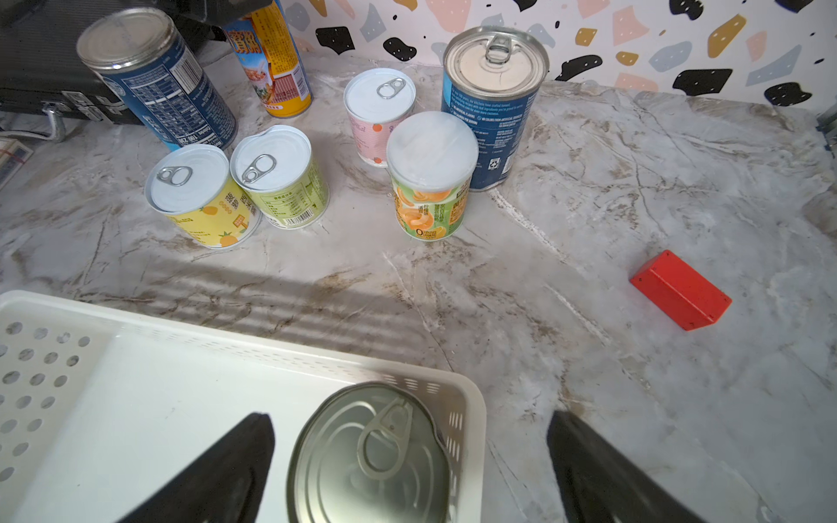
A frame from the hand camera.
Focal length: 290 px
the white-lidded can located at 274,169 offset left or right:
left by 5.1in
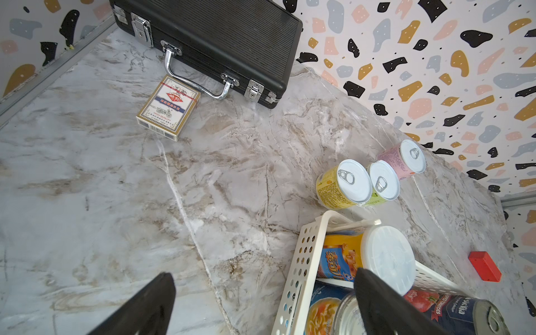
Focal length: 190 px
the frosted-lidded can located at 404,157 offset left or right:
right by 11.7in
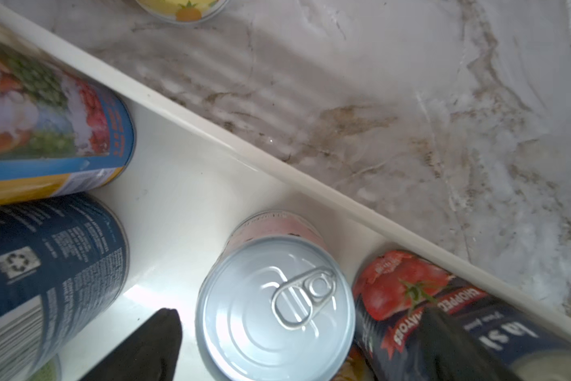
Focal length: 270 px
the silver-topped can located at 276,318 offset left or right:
left by 0.5in
